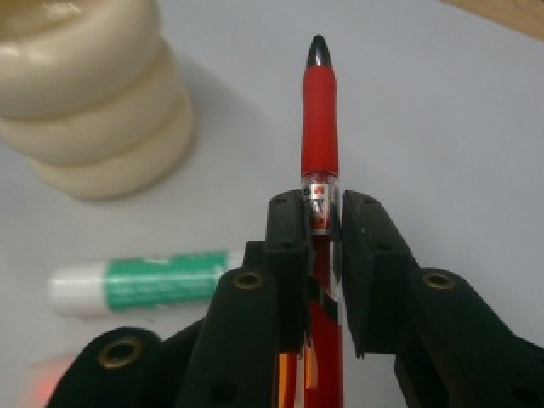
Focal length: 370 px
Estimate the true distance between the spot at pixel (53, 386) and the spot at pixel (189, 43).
0.26 m

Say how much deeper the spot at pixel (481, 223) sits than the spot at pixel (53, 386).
0.04 m

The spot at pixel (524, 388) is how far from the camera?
0.04 m

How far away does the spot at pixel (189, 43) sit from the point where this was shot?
0.31 m

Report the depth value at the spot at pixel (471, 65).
0.27 m

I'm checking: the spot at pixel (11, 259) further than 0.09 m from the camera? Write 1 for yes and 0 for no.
1

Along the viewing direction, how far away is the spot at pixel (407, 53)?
0.28 m

